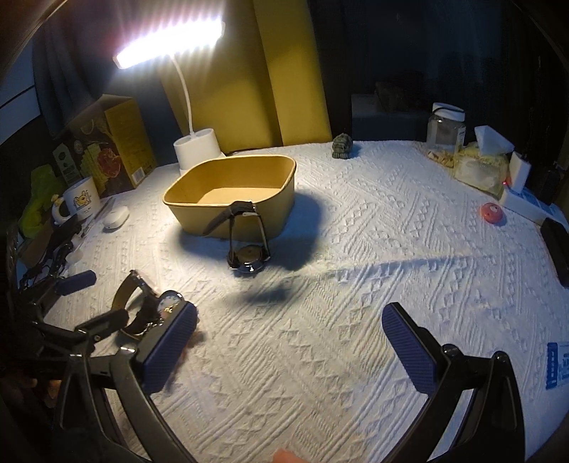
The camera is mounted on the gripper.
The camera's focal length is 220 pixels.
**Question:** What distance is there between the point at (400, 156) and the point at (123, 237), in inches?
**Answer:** 20.5

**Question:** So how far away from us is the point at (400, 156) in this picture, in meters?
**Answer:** 0.356

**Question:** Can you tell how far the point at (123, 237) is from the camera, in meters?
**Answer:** 0.293

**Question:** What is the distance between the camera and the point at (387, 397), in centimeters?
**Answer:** 11.2

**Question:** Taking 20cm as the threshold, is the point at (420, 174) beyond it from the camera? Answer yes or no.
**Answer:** yes

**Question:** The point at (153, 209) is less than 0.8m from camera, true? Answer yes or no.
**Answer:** yes

